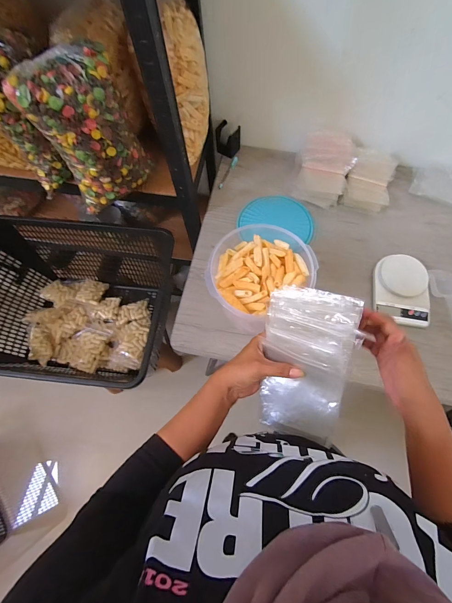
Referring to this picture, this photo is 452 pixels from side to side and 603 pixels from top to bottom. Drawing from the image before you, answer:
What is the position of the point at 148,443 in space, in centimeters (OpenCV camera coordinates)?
(-11.1, 20.4, 42.7)

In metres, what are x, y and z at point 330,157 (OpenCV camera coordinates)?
(0.294, -0.404, 0.796)

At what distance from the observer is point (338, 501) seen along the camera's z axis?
257 millimetres

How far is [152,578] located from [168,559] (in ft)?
0.050

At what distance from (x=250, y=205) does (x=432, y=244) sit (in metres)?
0.529

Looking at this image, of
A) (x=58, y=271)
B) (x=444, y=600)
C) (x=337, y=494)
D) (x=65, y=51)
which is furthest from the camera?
(x=58, y=271)

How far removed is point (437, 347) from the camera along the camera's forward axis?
0.690 metres

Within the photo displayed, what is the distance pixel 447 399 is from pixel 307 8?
37.09 inches

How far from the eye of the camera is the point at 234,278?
23.44 inches

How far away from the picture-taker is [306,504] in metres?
0.254

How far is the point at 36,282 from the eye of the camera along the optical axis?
39.82 inches

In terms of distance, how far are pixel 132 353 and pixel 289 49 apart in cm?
93.3

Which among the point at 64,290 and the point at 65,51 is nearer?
the point at 65,51

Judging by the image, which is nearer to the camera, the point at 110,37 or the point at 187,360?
the point at 110,37

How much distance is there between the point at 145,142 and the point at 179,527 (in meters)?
0.858

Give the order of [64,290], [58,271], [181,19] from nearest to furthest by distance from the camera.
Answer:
[181,19] → [64,290] → [58,271]

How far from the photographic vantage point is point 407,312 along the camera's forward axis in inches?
27.61

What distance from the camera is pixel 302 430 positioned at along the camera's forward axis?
42.0 centimetres

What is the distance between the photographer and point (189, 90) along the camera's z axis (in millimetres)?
639

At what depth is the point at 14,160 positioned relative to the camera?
2.488 feet

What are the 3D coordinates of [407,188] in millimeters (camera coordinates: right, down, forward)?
(541, -337, 843)

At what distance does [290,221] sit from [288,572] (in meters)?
0.748

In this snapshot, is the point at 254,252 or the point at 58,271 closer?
the point at 254,252
